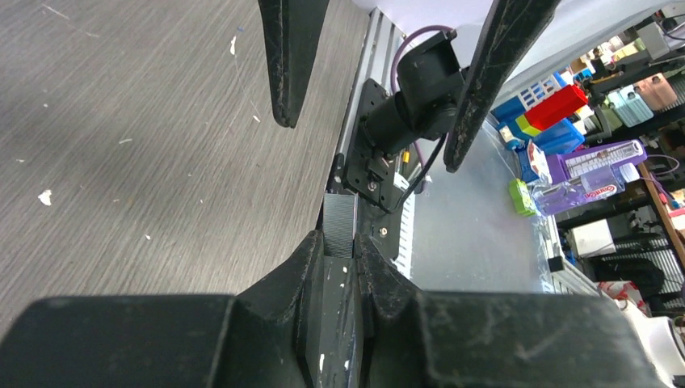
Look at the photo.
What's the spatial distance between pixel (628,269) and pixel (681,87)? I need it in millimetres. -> 1754 millimetres
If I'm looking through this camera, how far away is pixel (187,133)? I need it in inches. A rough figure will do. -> 12 inches
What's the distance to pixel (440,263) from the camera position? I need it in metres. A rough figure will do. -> 0.45 metres
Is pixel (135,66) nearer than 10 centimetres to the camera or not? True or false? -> false
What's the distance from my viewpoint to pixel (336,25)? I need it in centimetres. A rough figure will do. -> 53 centimetres
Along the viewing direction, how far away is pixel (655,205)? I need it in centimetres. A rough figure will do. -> 248 centimetres
